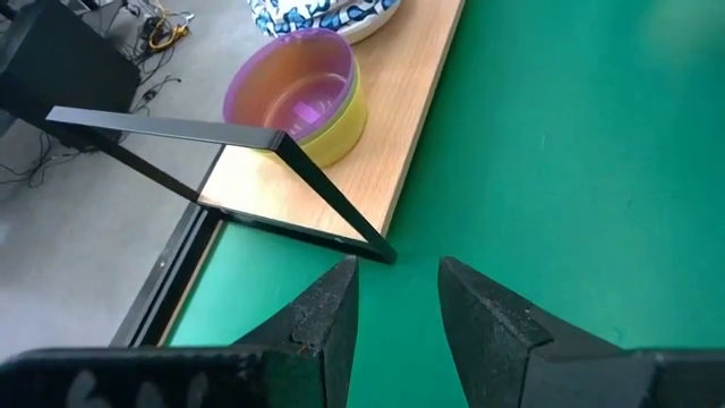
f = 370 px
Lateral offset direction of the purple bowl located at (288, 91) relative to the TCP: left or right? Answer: Left.
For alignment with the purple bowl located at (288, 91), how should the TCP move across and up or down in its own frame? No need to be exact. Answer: Left: 85 mm / up: 40 mm.
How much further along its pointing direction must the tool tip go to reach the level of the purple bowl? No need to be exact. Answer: 269 mm.
